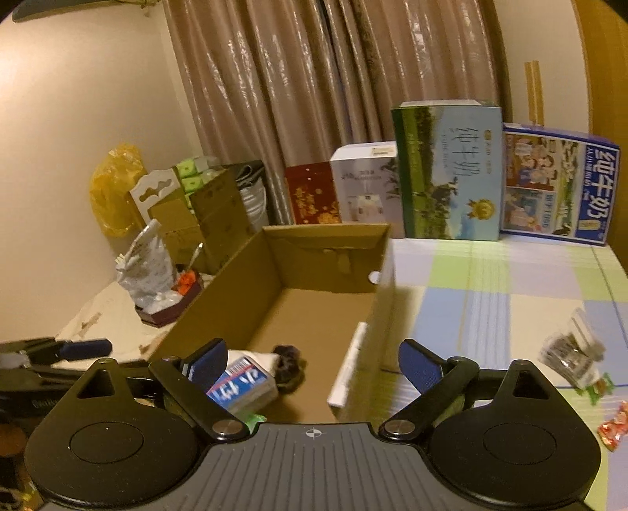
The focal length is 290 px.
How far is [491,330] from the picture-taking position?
1.167 ft

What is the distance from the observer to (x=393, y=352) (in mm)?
375

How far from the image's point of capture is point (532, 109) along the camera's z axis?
66.6cm

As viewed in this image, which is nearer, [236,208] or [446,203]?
[446,203]

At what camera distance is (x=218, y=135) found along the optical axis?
5.645ft

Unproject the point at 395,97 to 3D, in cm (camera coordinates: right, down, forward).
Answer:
(39.1, -83.1, 118.1)

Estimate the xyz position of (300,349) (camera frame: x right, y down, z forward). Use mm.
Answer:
(-18, 111, 415)

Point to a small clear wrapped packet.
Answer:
[569, 354]

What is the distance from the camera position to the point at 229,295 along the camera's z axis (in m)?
0.402

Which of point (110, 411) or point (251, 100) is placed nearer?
point (110, 411)

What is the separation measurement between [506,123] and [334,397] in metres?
0.582

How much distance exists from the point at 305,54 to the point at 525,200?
126.9cm

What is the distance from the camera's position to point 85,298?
1250 mm

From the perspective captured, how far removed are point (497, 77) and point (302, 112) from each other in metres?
1.028

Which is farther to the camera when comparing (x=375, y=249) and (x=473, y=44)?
(x=473, y=44)

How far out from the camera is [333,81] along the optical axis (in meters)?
1.210

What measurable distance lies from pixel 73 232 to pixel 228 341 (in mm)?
1387

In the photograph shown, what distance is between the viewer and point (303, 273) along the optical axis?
0.501m
